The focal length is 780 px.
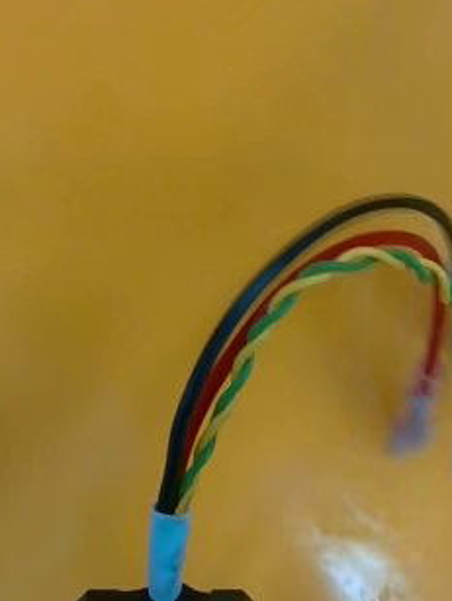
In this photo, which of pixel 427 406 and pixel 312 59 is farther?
pixel 427 406

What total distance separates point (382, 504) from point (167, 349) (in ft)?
0.171

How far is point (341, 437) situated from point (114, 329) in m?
0.047

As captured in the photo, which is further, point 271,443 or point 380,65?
point 271,443

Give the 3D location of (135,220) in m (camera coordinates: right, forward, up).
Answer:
(-0.015, 0.128, 0.014)

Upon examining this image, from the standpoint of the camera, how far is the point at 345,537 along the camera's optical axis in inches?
6.12

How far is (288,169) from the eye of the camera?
126mm

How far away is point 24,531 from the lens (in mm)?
152

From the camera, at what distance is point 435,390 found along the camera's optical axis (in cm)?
14.4

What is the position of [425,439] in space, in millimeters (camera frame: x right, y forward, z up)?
(36, 148, -25)

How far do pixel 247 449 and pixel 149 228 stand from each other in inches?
1.83

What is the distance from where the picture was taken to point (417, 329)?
13.9cm

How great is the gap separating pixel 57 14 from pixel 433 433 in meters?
0.099

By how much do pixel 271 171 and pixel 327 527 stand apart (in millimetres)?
72

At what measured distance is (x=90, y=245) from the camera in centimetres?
12.9

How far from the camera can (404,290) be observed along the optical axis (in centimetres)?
13.6

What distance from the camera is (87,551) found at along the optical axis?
6.06 inches

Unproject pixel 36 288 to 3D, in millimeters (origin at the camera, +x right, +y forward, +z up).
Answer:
(-33, 132, 2)

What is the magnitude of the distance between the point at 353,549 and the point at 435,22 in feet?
0.325

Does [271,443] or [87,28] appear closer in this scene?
[87,28]

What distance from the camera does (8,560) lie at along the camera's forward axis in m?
0.154
